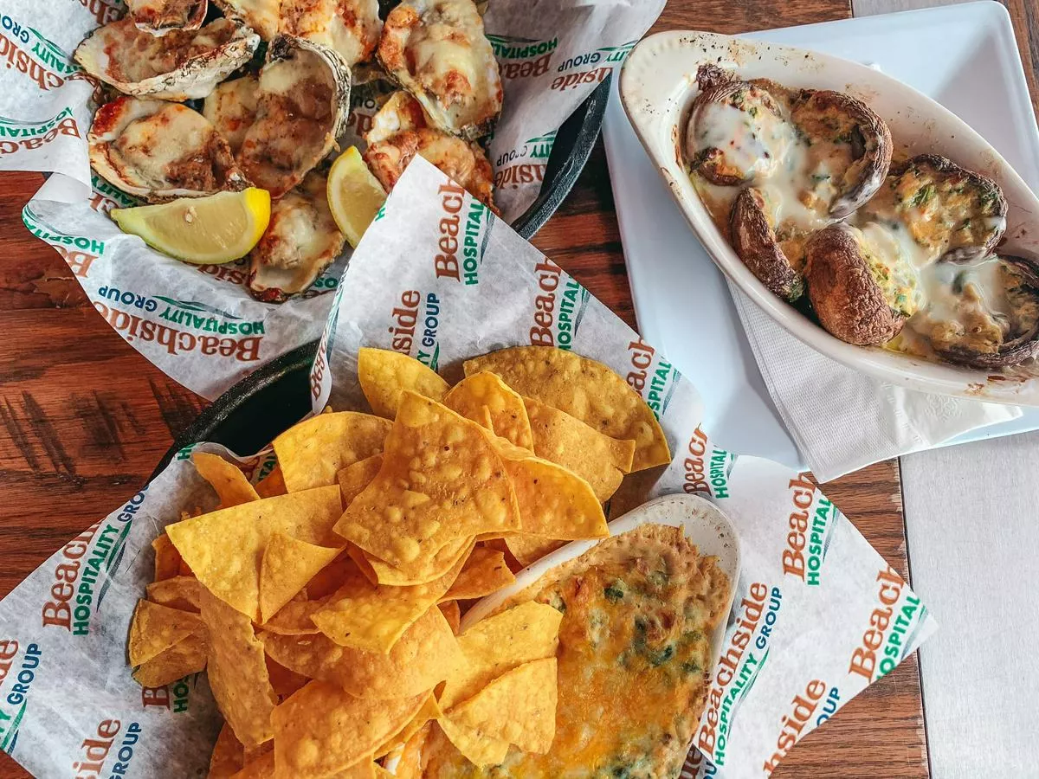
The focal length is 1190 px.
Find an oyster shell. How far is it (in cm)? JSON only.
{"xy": [166, 57], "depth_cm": 57.1}
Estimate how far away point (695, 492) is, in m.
0.570
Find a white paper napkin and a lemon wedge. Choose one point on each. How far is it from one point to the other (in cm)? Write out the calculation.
White paper napkin: at (852, 404), depth ≈ 60.2 cm
Lemon wedge: at (201, 224), depth ≈ 55.8 cm
Difference in the image plane ≈ 32.8 cm
Depth difference = 60.2 − 55.8 = 4.4 cm
Straight-line distance = √(difference in the image plane² + depth difference²) = √(32.8² + 4.4²) = 33.1 cm
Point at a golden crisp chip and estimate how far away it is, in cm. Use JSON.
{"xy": [581, 395], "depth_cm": 55.1}
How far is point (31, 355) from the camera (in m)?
0.581
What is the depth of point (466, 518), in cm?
50.8
